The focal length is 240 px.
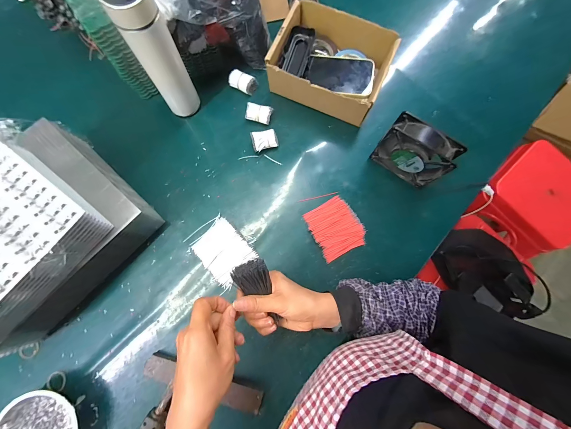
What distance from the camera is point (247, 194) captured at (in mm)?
489

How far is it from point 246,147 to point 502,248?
740mm

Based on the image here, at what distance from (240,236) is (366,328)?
0.261 metres

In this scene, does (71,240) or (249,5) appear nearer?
(71,240)

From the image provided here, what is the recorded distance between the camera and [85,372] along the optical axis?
42.7 cm

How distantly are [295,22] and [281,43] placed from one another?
2.42 inches

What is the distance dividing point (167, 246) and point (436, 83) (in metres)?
0.688

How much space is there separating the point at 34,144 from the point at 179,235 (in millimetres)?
269

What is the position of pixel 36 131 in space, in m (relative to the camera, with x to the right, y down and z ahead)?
(-0.414, -0.137, 0.400)

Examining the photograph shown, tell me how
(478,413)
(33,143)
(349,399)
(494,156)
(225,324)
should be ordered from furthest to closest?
1. (494,156)
2. (33,143)
3. (225,324)
4. (349,399)
5. (478,413)

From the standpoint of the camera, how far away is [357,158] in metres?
0.506

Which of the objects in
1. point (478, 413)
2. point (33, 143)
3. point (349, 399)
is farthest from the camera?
point (33, 143)

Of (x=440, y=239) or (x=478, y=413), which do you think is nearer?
(x=478, y=413)

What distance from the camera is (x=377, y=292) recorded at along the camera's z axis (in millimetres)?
357

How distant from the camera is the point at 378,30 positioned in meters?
0.476

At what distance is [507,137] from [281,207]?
575mm

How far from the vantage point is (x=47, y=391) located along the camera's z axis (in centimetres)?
40.0

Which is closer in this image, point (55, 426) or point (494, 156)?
point (55, 426)

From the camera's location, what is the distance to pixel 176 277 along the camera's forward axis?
0.455 metres

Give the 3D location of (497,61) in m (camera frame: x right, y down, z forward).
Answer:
(0.505, -0.363, 0.572)

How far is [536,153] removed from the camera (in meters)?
0.819

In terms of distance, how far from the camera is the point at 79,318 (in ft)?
1.416

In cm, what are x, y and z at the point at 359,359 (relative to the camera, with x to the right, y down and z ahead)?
(8.1, 15.7, 26.1)
